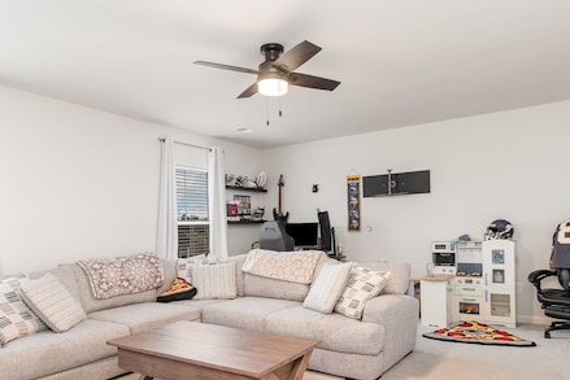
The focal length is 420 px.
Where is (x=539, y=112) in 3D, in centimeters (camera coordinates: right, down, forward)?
(292, -88, 494)

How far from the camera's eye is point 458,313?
197 inches

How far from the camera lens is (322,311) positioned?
3547 mm

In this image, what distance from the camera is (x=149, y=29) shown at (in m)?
2.85

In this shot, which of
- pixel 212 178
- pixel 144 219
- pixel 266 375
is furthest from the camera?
pixel 212 178

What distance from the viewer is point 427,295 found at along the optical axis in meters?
4.86

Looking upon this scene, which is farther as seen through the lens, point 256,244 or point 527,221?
point 256,244

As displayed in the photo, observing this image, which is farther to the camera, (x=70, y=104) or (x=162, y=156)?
(x=162, y=156)

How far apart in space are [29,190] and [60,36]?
1723 millimetres

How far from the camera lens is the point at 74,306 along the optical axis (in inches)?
132

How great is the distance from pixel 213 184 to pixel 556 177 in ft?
14.0

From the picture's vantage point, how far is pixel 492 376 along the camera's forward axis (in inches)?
124

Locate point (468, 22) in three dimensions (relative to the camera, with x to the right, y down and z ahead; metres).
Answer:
(1.19, -1.09, 2.84)

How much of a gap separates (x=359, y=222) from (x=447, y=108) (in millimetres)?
2044

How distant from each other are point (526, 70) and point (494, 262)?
216 cm

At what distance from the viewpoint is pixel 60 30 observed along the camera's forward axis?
2858mm

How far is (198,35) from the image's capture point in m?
2.95

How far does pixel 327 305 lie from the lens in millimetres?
3531

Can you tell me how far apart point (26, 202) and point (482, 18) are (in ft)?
13.3

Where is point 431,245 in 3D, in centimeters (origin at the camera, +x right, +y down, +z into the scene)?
(192, 74, 554)

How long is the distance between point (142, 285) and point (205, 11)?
2736 mm

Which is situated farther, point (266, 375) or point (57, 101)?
point (57, 101)

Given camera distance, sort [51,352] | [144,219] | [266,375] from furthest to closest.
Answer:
1. [144,219]
2. [51,352]
3. [266,375]
